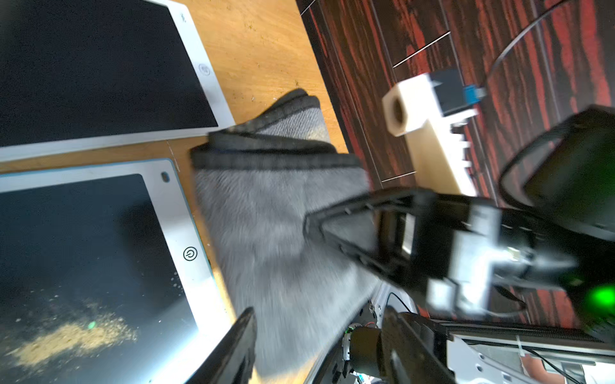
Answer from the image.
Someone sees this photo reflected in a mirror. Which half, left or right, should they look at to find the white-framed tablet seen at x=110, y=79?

right

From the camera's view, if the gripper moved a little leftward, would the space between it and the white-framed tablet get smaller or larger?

smaller

